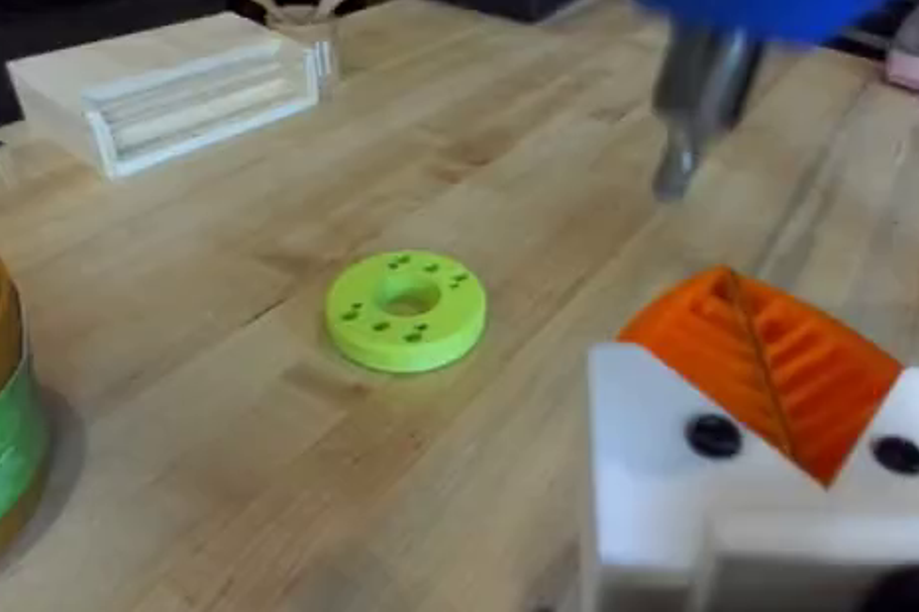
- The green round disc near (405, 313) and the pale wooden box near (153, 94): which of them is farther from the lens?
- The pale wooden box is deeper.
- what's the real distance the pale wooden box near (153, 94) to the green round disc near (405, 313)
In millimetres, please.
- About 286 mm, straight-line.
- 200 mm of clearance, enough for the green round disc near (405, 313)?
- Yes
